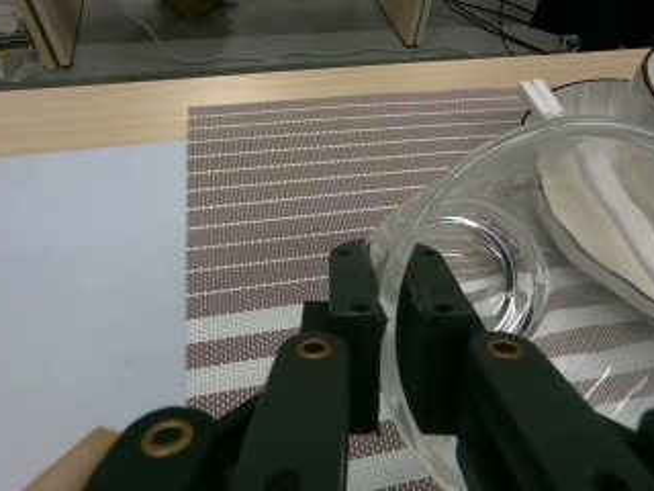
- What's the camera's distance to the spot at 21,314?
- About 18.9 centimeters.
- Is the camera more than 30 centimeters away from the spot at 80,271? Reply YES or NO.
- NO.
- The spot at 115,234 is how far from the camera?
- 21.6 centimeters from the camera.
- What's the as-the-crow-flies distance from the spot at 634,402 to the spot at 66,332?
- About 23.7 centimeters apart.
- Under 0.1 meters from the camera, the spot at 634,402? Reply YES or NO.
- NO.
